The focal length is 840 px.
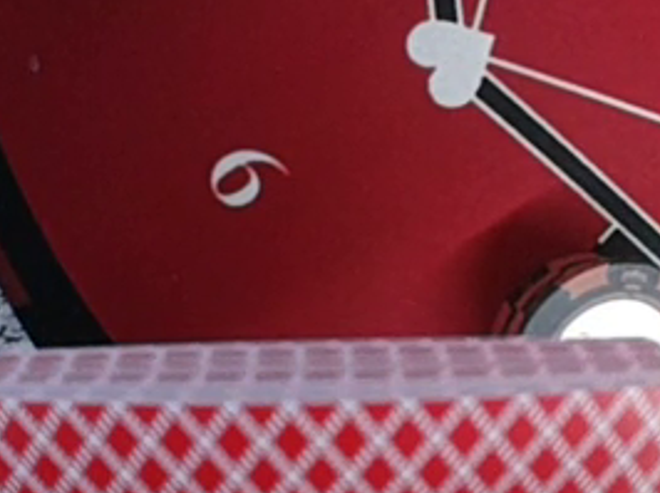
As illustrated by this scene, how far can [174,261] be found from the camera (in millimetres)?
154

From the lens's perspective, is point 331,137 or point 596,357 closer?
point 596,357

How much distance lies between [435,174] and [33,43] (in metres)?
0.078

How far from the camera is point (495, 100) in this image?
15.1 centimetres

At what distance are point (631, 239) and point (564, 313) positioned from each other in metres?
0.028

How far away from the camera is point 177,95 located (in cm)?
14.7

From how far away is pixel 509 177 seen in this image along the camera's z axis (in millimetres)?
154

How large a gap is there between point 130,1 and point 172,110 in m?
0.021

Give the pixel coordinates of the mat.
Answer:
[256,38]

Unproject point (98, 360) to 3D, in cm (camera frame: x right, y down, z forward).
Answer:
(-1.8, 0.9, 6.3)

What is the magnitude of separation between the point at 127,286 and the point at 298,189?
37mm

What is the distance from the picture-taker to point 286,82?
0.148 m

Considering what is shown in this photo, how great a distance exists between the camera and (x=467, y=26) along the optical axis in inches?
5.80

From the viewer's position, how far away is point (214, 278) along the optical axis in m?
0.155

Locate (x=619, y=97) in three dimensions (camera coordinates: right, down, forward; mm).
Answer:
(55, -28, 152)

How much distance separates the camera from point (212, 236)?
154 millimetres
